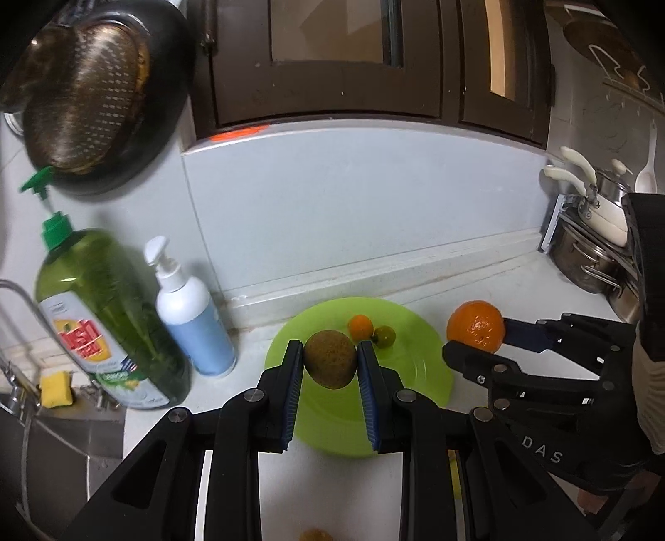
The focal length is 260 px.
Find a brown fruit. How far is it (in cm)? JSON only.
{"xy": [331, 363], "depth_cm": 10.7}
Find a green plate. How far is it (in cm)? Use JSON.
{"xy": [328, 421], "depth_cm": 23.8}
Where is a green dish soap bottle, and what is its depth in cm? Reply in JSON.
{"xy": [156, 376], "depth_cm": 21.3}
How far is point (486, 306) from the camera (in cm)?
14.1
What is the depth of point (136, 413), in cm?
23.3
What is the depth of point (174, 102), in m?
0.16
